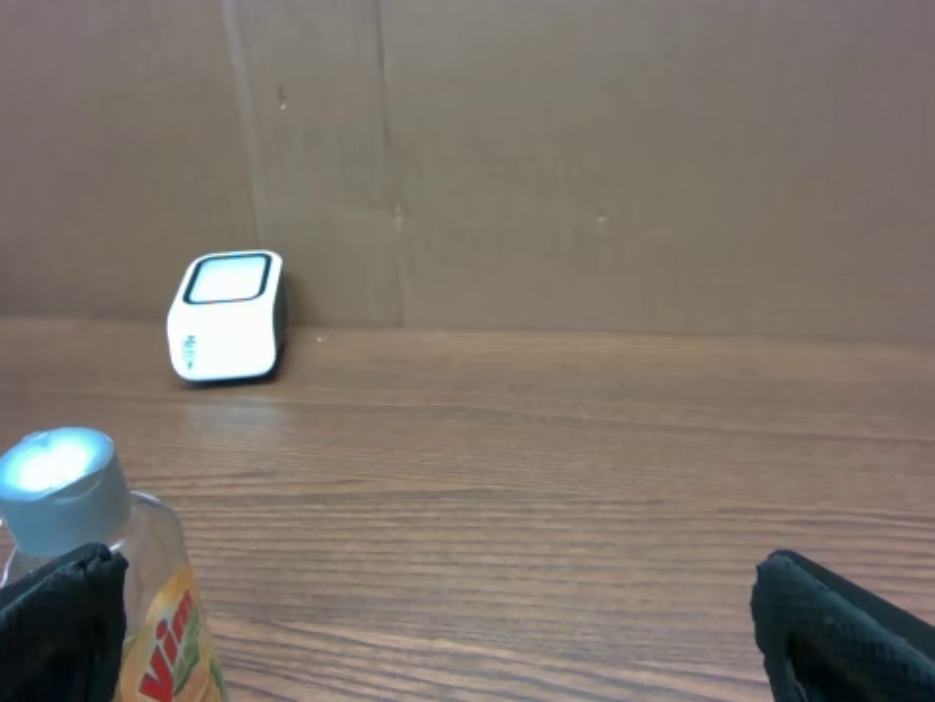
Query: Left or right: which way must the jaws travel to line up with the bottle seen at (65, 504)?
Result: left
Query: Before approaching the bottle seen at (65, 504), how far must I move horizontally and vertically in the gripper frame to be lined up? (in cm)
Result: left 10.3; down 3.6
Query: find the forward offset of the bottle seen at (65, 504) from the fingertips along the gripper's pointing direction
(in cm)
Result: 6.2
